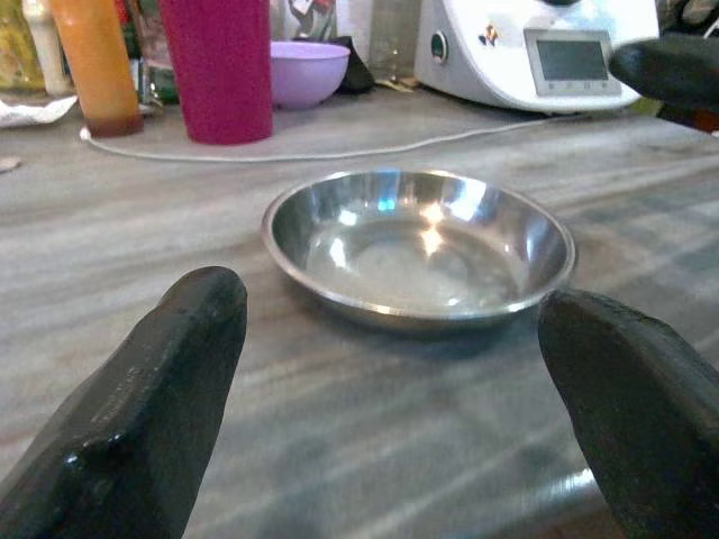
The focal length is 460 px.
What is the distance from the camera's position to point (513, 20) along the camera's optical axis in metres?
0.535

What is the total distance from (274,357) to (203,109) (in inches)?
12.04

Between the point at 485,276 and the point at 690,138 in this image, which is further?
the point at 690,138

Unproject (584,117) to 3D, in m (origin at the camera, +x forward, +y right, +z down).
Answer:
(0.575, 0.287, -0.193)

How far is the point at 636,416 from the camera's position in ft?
0.227

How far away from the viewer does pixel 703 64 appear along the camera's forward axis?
0.661 feet

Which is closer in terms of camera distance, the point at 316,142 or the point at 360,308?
the point at 360,308

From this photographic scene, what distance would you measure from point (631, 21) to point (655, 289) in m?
0.494

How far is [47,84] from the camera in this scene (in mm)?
536

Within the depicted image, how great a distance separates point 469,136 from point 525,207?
25.0cm

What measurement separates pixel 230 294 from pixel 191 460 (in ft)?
0.105

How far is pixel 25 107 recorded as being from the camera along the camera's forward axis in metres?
0.467

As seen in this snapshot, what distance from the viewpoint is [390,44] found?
0.704m

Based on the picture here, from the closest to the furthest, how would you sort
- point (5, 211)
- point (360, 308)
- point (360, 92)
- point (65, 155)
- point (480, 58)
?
point (360, 308)
point (5, 211)
point (65, 155)
point (480, 58)
point (360, 92)

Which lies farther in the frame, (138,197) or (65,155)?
(65,155)

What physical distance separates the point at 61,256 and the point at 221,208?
100mm

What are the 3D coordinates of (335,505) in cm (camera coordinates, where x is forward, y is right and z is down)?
(14.1, -0.8, 7.5)

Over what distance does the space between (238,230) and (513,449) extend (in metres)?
0.203

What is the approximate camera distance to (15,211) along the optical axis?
301 millimetres

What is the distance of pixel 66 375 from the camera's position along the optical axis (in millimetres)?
181

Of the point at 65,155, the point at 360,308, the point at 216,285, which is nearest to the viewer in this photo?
the point at 216,285

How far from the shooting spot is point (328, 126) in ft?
1.611

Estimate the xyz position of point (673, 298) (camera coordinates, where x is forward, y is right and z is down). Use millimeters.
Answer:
(242, 170, 17)
